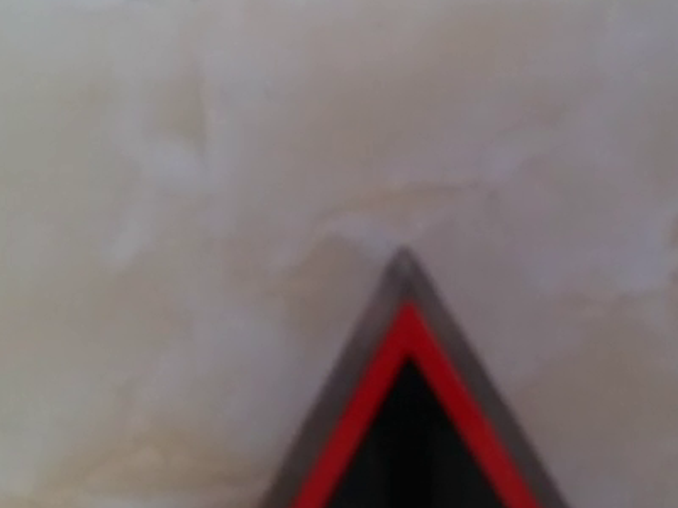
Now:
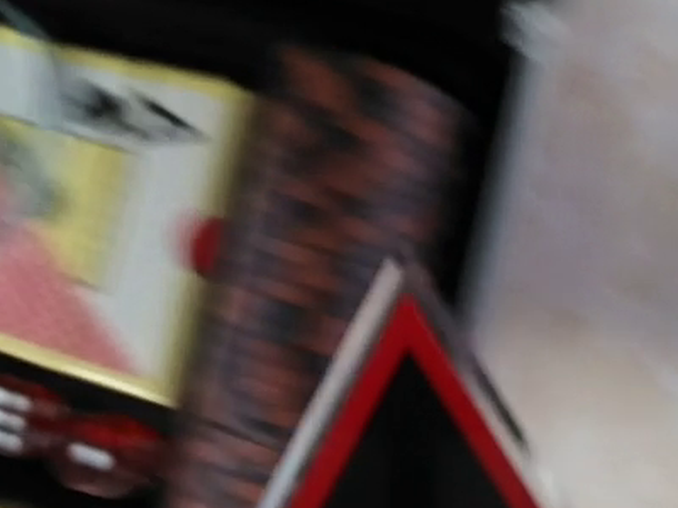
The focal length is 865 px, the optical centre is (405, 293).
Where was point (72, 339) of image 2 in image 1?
out of view
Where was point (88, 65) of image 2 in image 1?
out of view
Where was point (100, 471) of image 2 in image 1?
out of view
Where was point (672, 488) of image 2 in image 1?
out of view
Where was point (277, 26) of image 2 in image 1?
out of view
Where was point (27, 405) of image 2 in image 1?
out of view
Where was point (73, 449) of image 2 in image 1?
out of view
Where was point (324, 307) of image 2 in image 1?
out of view
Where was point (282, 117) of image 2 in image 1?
out of view
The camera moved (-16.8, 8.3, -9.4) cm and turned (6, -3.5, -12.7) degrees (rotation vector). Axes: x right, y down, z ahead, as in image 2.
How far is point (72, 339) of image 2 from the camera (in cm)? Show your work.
In image 1: out of view, so can't triangulate
Depth by eye: about 16.9 cm
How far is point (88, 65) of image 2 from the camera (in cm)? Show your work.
In image 1: out of view, so can't triangulate
Depth by eye: about 17.0 cm
